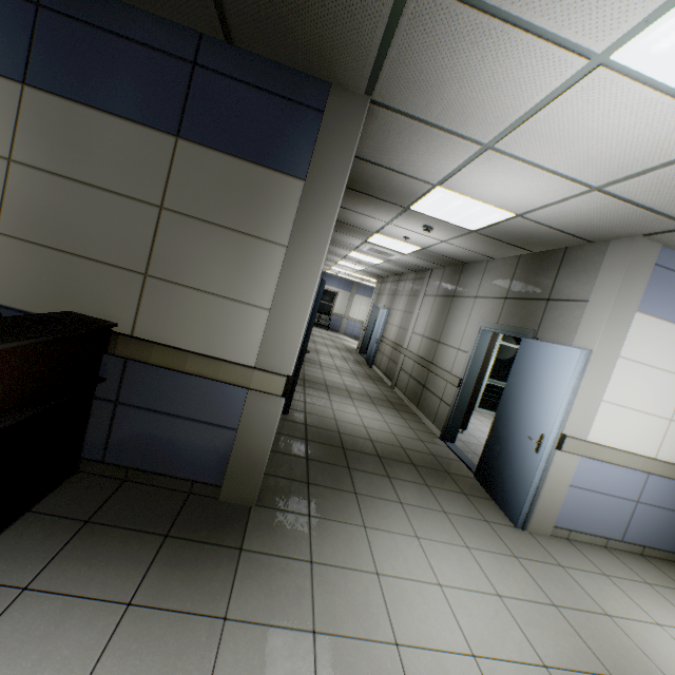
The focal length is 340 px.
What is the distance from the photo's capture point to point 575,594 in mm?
2883

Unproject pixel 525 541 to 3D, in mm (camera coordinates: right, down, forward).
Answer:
(1941, 2105, 3480)

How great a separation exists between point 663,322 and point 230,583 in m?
4.67

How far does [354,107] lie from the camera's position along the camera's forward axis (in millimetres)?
2457

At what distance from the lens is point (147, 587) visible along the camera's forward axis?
187 centimetres

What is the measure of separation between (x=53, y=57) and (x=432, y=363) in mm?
6633

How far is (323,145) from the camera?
8.10ft

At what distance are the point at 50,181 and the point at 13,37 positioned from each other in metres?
0.90

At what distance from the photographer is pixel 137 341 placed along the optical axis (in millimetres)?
2482

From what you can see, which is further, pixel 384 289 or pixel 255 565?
pixel 384 289

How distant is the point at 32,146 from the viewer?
230 cm

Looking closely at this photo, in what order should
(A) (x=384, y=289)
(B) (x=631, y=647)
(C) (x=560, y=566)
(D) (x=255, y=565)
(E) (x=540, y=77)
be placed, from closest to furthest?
(E) (x=540, y=77) → (D) (x=255, y=565) → (B) (x=631, y=647) → (C) (x=560, y=566) → (A) (x=384, y=289)

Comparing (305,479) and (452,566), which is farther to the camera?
(305,479)

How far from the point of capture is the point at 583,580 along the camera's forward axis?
10.2 feet

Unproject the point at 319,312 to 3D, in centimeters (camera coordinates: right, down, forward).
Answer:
(-114, -152, 2077)

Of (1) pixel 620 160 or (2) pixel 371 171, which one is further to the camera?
(2) pixel 371 171

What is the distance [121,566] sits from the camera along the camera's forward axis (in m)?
1.95

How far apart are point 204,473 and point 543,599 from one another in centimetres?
291

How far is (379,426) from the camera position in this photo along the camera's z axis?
224 inches

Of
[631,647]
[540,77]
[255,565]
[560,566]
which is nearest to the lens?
[540,77]

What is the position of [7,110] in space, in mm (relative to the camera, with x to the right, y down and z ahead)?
(-2201, -1518, 2254)

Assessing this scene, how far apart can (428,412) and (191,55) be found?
627cm

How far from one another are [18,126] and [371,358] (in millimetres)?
9784
